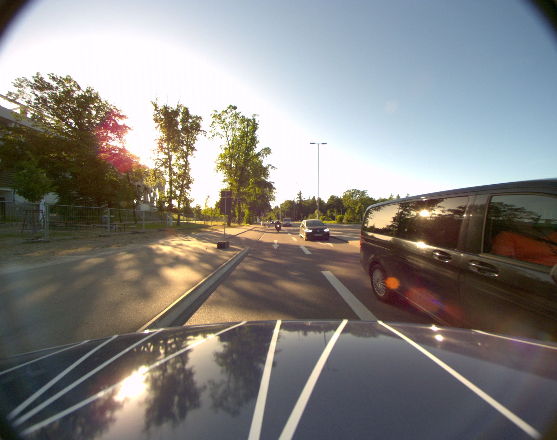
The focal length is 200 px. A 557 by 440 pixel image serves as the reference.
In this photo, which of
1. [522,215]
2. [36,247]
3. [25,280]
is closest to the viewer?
[522,215]

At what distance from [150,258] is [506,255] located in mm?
9349

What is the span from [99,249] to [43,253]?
1.72 metres

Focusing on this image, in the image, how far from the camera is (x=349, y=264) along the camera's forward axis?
7037 mm

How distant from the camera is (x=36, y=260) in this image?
6.94 m

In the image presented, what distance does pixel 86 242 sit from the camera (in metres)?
11.4

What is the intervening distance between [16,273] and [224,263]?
549cm

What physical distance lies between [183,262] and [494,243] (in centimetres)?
784

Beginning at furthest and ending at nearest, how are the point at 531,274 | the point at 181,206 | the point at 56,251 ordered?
the point at 181,206
the point at 56,251
the point at 531,274

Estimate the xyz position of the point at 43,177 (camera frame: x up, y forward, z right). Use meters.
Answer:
(2.99, 13.23, -15.95)

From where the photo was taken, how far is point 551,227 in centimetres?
142

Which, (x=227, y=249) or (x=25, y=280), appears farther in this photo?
(x=227, y=249)

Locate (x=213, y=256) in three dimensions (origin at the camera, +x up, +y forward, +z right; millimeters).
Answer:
(-1483, 8444, -2872)

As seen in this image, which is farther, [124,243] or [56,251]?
[124,243]

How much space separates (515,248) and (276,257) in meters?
7.52

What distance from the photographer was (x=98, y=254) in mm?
8215

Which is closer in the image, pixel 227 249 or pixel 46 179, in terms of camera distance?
pixel 227 249

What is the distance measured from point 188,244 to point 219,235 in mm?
6574

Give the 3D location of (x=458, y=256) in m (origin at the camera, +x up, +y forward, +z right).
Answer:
(-0.34, 1.93, 1.77)

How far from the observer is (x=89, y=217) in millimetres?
23534

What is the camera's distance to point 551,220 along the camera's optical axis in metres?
1.48

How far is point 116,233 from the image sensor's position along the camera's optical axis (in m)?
17.0

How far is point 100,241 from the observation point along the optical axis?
39.1 feet
